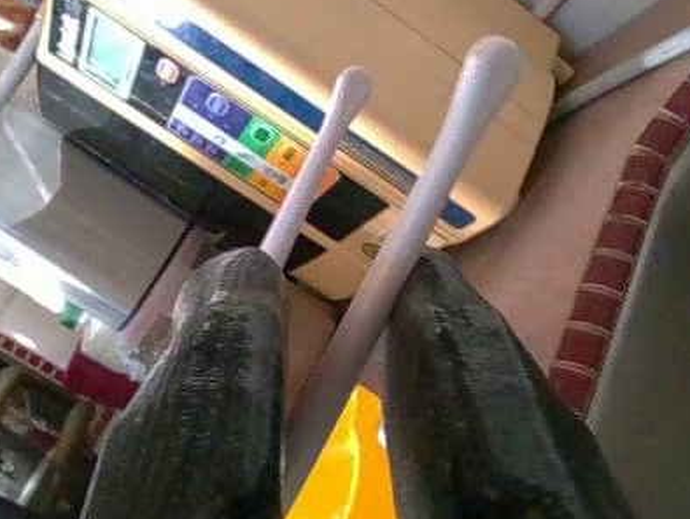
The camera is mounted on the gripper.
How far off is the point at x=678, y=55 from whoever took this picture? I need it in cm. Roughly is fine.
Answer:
Close to 34 cm.
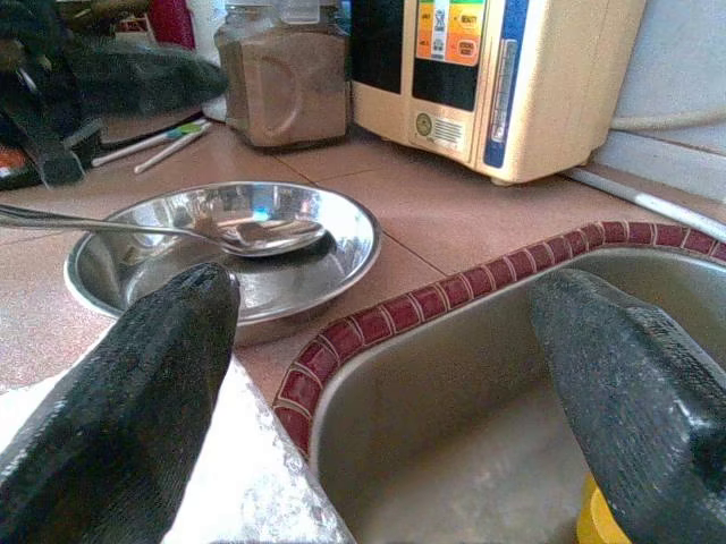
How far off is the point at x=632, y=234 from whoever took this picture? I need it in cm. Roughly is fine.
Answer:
Close to 33 cm.
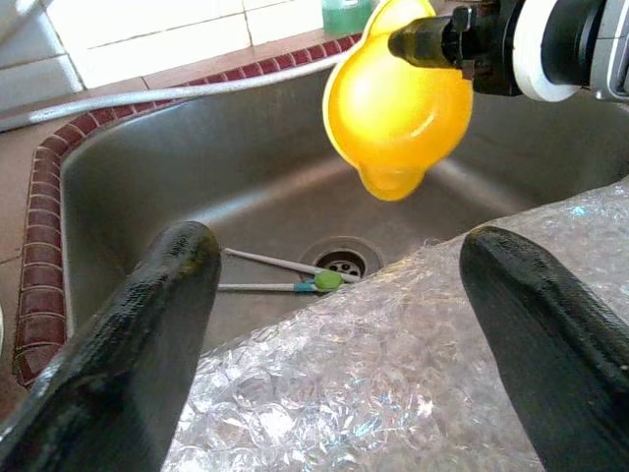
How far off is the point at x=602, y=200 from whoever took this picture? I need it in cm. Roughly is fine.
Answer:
Close to 16 cm.
